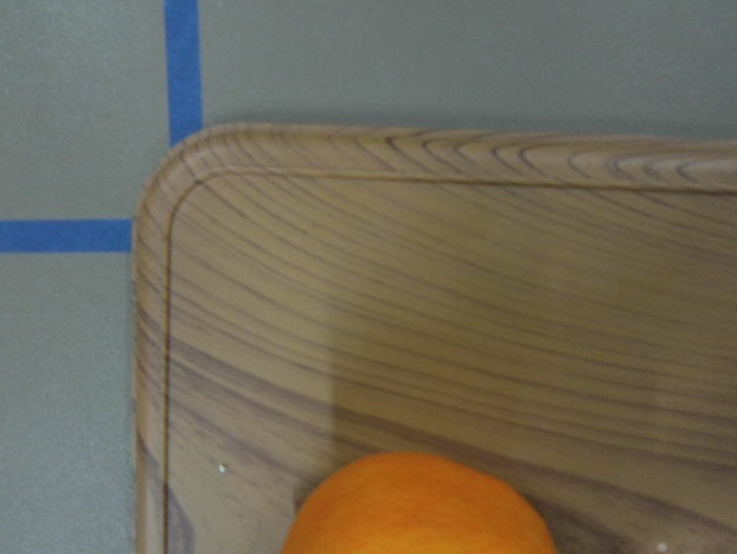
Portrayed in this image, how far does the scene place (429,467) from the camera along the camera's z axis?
13.1 centimetres

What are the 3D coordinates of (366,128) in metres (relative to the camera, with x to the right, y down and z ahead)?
(0.000, -0.040, 0.150)

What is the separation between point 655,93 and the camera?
148 mm

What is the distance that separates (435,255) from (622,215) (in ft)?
0.158

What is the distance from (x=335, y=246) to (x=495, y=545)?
0.262 ft

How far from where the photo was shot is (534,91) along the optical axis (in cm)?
15.1

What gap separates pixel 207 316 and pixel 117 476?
0.216 feet

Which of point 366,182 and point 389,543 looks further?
point 366,182

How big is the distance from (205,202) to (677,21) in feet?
0.443

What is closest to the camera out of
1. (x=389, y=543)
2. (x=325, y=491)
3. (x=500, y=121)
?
(x=389, y=543)

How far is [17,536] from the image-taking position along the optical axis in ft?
0.582

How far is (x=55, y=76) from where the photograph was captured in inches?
6.39

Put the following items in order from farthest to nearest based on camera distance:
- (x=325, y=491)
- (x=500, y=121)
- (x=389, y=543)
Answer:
(x=500, y=121) > (x=325, y=491) > (x=389, y=543)

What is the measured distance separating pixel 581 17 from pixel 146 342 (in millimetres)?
149

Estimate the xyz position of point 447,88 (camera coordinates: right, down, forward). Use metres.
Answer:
(0.022, -0.052, 0.153)

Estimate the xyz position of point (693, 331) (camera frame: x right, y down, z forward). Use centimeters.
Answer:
(8.3, 1.4, 14.1)

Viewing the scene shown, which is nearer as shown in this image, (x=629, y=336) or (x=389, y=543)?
(x=389, y=543)

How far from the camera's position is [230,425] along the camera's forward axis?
0.154 m

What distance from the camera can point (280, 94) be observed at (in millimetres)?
157

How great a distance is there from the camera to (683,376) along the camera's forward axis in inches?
5.60

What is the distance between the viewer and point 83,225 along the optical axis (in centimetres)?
16.6
